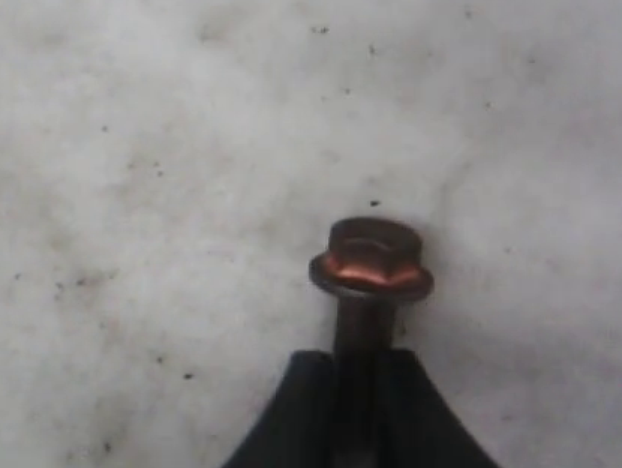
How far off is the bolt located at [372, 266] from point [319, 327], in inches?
0.8 in
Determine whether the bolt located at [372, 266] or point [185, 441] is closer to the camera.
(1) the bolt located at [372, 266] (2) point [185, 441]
(1) the bolt located at [372, 266]
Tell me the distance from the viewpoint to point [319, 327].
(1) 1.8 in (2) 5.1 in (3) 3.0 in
(2) 5.1 in
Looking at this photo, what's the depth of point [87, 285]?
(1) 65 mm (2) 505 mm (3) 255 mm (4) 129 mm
(4) 129 mm
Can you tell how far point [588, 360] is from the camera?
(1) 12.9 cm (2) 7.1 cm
(1) 12.9 cm
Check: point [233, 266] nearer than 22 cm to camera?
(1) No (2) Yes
(2) Yes
